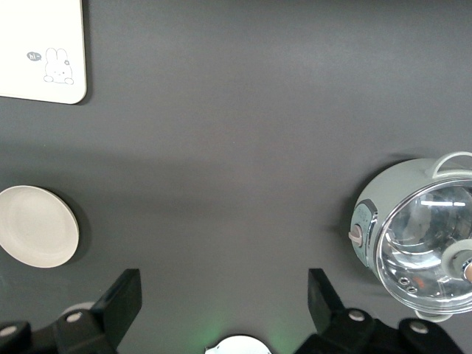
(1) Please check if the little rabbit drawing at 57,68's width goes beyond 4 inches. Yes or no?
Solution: no
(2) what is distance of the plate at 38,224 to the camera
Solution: The camera is 641 millimetres from the plate at 38,224.
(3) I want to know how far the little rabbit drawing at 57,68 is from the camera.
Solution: Its depth is about 538 millimetres.
